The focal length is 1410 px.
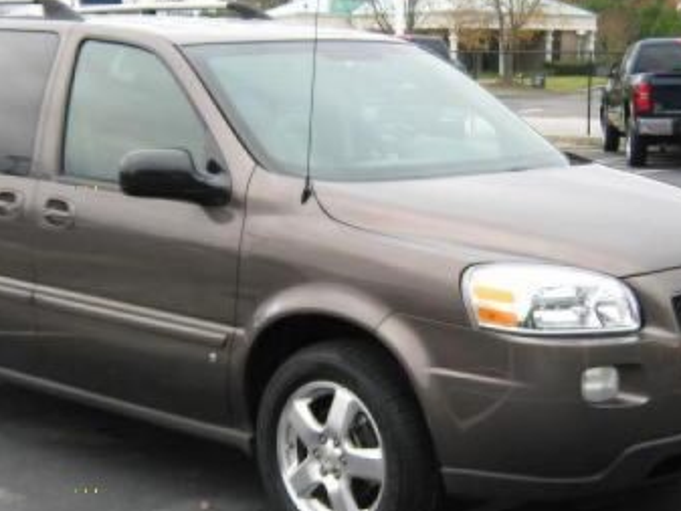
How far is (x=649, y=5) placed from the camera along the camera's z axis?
70.1m

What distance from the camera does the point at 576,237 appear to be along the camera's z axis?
14.8ft

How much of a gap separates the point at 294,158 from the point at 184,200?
0.42 meters

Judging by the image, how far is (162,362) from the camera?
16.9ft

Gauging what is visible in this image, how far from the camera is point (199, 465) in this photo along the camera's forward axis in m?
5.79

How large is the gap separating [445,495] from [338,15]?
133 feet

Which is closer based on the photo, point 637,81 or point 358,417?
point 358,417

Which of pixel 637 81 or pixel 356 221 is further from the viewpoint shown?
pixel 637 81

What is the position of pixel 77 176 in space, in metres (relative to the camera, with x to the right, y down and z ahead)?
(-1.03, -0.31, 5.53)

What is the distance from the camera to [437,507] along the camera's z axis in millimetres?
4566

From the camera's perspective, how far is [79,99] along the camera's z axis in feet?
18.5

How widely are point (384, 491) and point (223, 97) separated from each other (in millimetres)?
1611

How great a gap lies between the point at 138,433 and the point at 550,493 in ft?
8.07

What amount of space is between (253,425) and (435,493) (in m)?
0.80

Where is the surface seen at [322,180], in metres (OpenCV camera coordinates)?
(-0.06, -0.26, 4.90)

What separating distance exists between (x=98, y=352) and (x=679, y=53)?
17.1 metres

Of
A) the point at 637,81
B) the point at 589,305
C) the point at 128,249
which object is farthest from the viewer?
the point at 637,81

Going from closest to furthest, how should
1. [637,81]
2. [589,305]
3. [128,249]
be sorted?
[589,305], [128,249], [637,81]

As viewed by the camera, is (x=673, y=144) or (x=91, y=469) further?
(x=673, y=144)

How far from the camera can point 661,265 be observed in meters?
4.44

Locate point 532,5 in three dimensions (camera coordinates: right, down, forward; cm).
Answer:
(778, -1016, 5731)

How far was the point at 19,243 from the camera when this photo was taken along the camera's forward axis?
5683mm

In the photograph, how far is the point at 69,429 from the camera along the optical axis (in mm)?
6350
